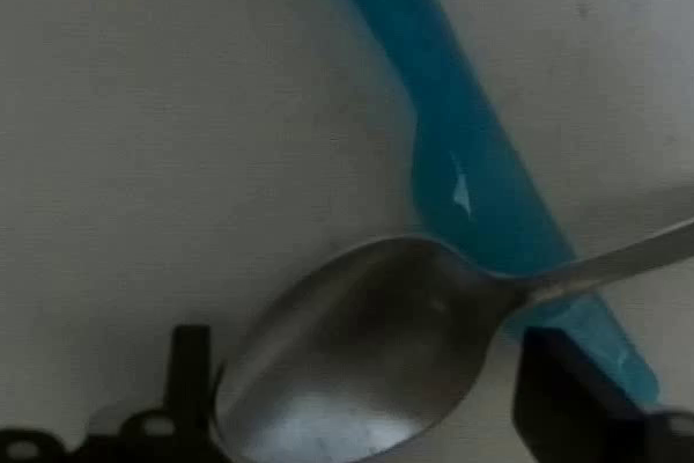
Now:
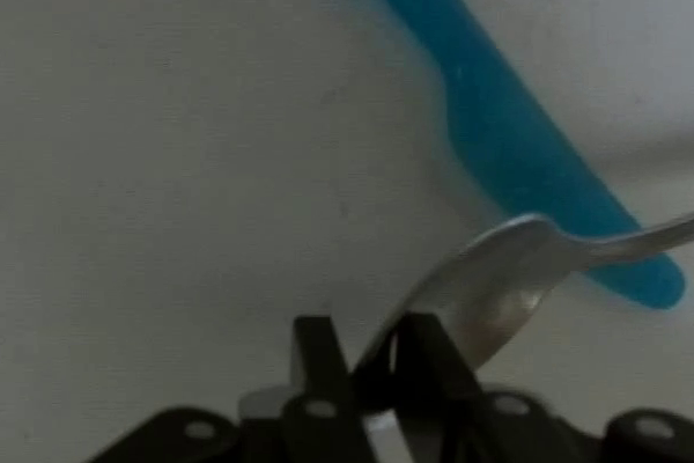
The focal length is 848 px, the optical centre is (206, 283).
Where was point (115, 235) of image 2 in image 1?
[61, 257]
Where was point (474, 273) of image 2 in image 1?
moved
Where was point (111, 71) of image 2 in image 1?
[68, 65]
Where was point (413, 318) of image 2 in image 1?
moved
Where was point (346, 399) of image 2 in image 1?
on the gripper
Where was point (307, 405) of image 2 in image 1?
on the gripper
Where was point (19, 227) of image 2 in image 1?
out of view
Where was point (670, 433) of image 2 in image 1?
on the gripper
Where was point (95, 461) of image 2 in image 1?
on the gripper
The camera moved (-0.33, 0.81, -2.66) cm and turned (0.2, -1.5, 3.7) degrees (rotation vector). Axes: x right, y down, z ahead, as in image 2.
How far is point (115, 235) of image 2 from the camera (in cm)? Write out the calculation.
In image 1: (61, 257)
Lens distortion: small
With the camera's turn undone = (61, 257) rotated by (-0.2, 1.5, -3.7) degrees = (82, 269)
Parallax in y = 269 - 235 = 34 px
Pixels from centre = 269 - 283 = -14 px
Depth = (focal length * move down - pixels from centre * move ahead) / parallax = (848 * 0.81 - (-14) * (-2.66)) / 34 = (686.88 - 37.24) / 34 = 649.64 / 34 = 19.1 cm
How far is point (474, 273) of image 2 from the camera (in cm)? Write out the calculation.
In image 1: it moved, so can't triangulate
Estimated depth: about 18.9 cm
